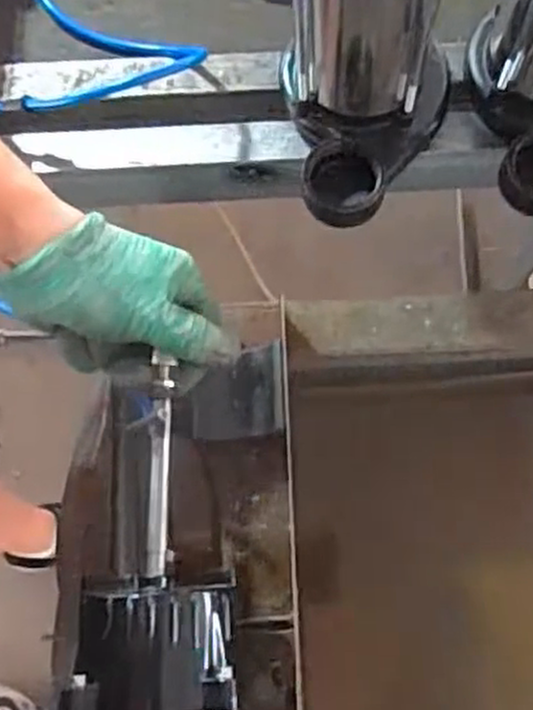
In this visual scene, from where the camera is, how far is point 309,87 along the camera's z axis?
1.676 ft

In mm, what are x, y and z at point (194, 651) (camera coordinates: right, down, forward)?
(-36, 150, 406)

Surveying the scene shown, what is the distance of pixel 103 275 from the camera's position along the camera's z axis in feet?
1.369

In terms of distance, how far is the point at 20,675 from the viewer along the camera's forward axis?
1.291m

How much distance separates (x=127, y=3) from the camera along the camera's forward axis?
60.6 cm

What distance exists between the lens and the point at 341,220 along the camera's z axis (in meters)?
0.522

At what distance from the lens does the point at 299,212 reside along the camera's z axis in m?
1.297

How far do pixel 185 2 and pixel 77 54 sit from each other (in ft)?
0.319

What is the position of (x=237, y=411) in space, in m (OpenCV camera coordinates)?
(-0.018, 0.035, 0.508)

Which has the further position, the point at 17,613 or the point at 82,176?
the point at 17,613

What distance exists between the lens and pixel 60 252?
0.410 m

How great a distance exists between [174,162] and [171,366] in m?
0.182

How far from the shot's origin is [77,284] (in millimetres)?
415

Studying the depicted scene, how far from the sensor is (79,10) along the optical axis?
1.976ft

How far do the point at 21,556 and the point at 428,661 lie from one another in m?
0.706

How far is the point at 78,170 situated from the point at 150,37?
12.1cm

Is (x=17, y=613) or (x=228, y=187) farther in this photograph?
(x=17, y=613)

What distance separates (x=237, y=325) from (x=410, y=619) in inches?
15.38

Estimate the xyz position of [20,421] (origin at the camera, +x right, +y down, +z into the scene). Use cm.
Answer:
(-42.5, 10.9, 136.6)

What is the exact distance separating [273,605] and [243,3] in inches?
17.81
